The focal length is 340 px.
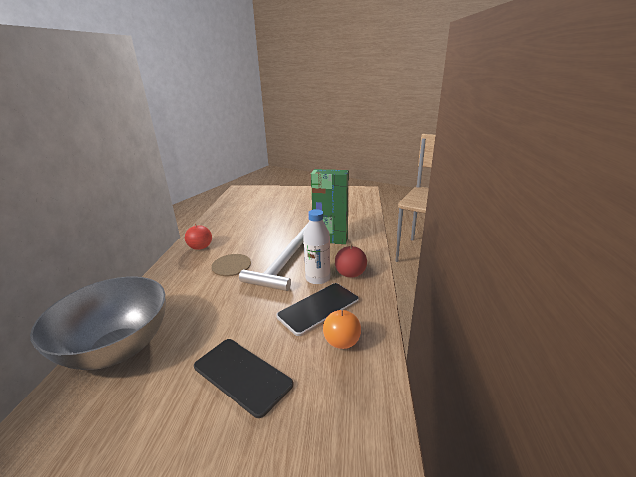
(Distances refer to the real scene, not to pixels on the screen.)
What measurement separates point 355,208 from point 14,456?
917 mm

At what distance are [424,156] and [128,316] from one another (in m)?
2.297

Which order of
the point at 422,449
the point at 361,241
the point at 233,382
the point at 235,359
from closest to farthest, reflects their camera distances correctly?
the point at 233,382 → the point at 235,359 → the point at 361,241 → the point at 422,449

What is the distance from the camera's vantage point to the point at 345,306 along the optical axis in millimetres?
661

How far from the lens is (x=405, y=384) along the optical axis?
512 millimetres

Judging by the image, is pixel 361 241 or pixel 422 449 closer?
pixel 361 241

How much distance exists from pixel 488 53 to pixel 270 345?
0.740 metres

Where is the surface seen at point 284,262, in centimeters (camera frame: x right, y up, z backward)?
(-7.7, -5.6, -79.5)

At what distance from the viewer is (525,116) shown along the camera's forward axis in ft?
1.861

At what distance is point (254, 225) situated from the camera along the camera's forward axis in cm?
101.5

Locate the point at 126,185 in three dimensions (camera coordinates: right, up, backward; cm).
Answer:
(-62.8, 17.5, -113.2)

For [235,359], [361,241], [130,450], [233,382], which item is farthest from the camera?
[361,241]

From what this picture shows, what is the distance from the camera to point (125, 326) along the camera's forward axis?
633 mm

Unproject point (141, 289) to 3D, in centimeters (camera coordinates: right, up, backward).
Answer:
(-33.2, -9.6, -64.8)

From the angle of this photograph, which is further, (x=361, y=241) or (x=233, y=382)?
(x=361, y=241)

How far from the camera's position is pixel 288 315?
64.3cm

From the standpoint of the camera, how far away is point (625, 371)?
1.147 feet

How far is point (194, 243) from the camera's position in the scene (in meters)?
0.858

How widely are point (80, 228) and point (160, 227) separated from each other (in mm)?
393

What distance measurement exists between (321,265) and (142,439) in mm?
415

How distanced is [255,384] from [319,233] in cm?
30.5

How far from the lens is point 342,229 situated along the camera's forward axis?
2.860 feet

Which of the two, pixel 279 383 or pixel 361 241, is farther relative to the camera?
pixel 361 241
